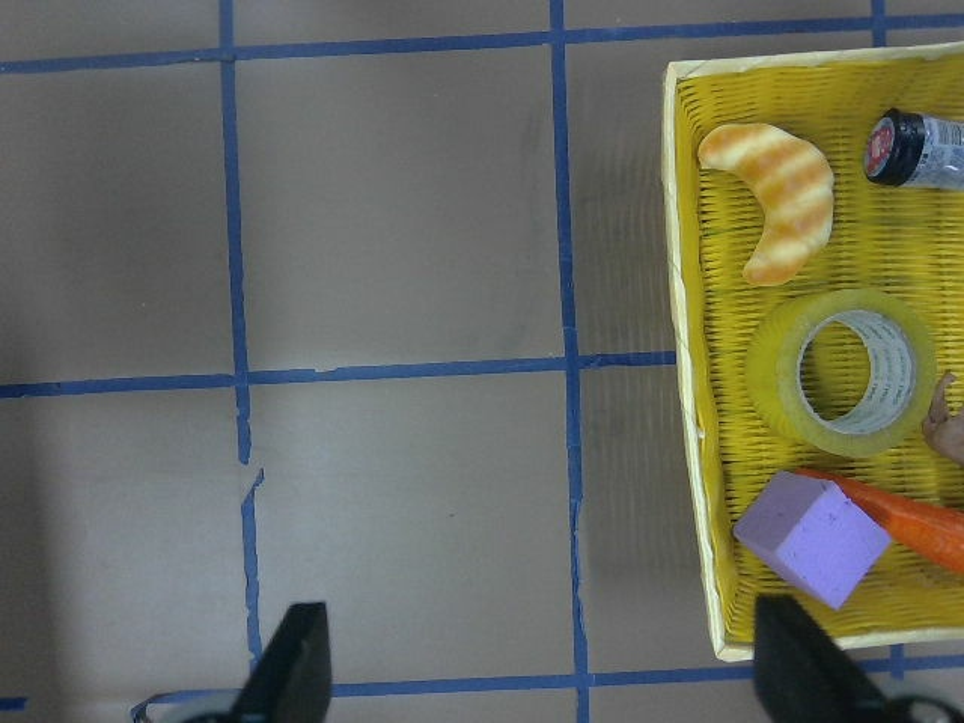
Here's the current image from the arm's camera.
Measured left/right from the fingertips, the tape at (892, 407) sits 25.9 centimeters right.
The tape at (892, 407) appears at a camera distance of 46.9 centimeters.
